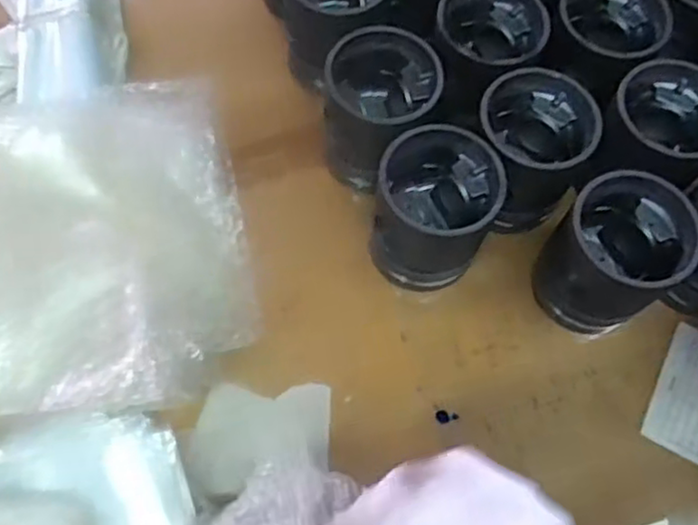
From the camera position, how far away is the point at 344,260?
1.912 feet

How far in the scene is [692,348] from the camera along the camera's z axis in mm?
562

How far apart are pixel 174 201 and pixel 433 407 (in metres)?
0.254

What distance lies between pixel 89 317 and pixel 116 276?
0.032m

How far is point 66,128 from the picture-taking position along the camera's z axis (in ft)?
1.587

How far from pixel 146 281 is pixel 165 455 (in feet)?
0.425

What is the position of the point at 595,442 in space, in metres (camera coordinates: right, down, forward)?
(0.194, 0.141, 0.532)

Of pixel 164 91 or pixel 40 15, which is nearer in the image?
pixel 164 91

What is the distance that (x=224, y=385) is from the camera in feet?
1.718

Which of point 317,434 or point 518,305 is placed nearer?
point 317,434

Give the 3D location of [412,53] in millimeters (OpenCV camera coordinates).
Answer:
(53, -174, 563)

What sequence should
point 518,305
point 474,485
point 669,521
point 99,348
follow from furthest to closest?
1. point 518,305
2. point 669,521
3. point 99,348
4. point 474,485

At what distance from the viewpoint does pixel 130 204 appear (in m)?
0.466

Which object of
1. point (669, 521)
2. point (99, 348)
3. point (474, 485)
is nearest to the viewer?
point (474, 485)

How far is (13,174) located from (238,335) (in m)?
0.197

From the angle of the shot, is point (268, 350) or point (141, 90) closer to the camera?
point (141, 90)

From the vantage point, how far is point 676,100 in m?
0.560

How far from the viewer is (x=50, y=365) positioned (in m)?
0.446

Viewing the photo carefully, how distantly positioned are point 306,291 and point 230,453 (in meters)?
0.145

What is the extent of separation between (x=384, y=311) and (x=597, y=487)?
0.212 metres

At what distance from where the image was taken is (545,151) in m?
0.574

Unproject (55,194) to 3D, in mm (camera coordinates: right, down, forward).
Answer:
(-206, -48, 474)

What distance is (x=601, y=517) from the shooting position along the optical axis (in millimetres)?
509
